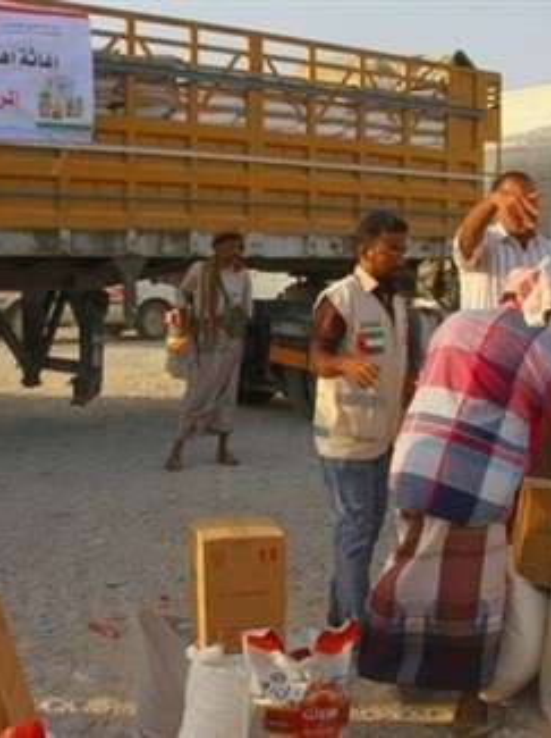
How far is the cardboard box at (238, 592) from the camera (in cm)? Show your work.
Edges: (234, 518), (234, 650)
Physical size ≈ 37.9 cm
Apparent size = 650 − 518 = 132 px
Focal length ≈ 1240 px
Distance from the camera = focal length × physical size / apparent size = 1240 × 37.9 / 132 = 356.0 cm
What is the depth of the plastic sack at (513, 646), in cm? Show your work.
Edges: (528, 581), (500, 704)
Physical size ≈ 36.6 cm
Apparent size = √((528 − 500)² + (704 − 581)²) = 126 px
Distance from the camera = focal length × physical size / apparent size = 1240 × 36.6 / 126 = 360.2 cm
